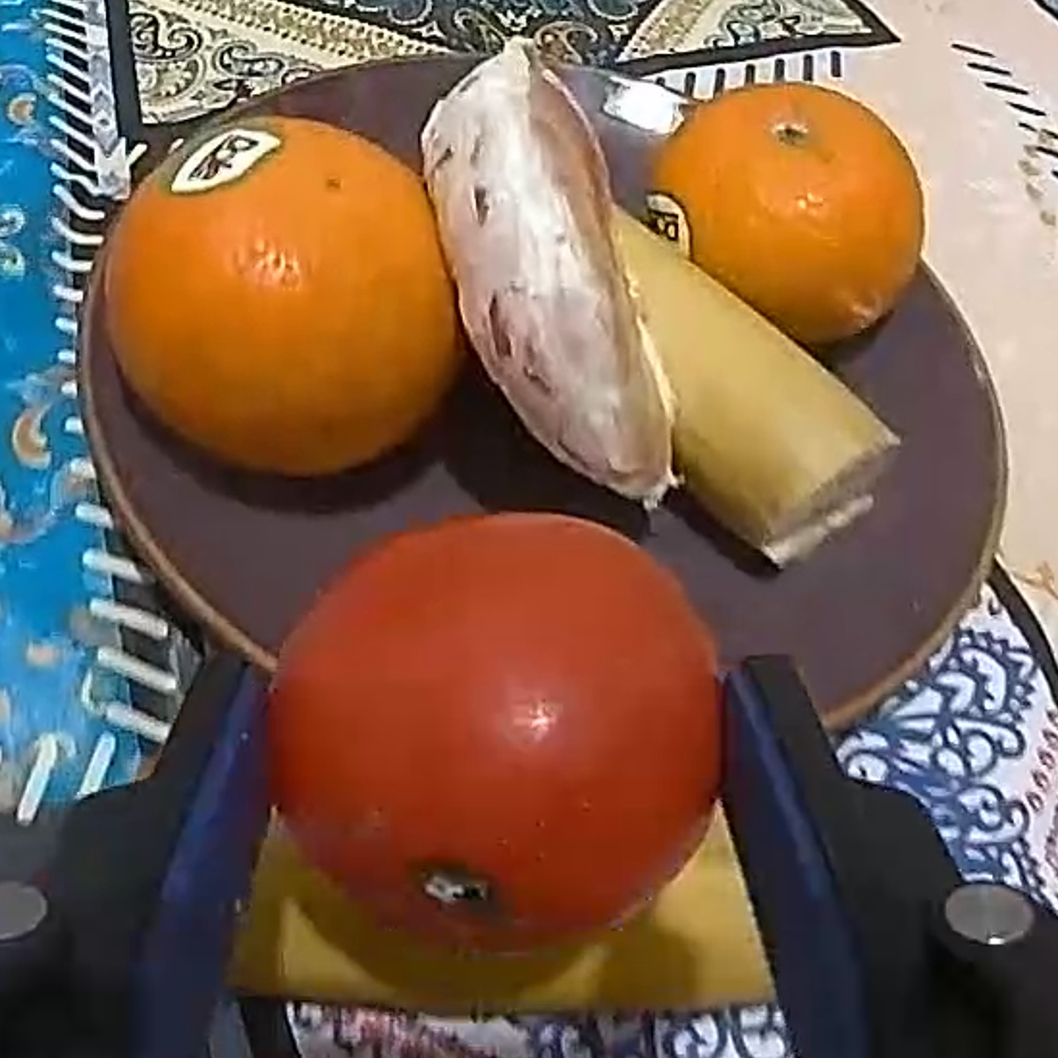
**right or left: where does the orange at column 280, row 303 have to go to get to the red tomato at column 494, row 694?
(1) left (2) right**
2

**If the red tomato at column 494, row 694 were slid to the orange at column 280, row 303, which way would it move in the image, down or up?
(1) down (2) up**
2

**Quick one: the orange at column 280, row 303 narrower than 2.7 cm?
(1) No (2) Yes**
1

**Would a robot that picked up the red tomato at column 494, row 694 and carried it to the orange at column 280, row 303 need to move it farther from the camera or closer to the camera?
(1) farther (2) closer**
1

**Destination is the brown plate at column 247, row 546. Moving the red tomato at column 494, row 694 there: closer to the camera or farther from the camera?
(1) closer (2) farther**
2

